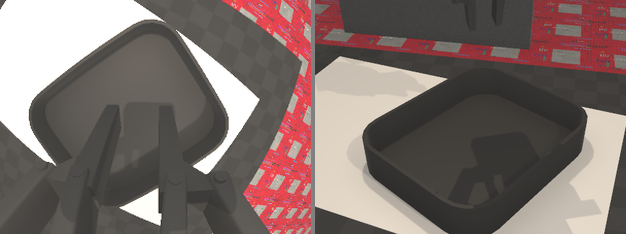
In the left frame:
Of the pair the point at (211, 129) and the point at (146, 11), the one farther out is the point at (211, 129).
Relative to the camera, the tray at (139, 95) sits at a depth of 25.1 centimeters.
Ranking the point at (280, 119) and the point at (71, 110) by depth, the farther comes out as the point at (280, 119).
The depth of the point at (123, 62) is 23.8 centimeters.
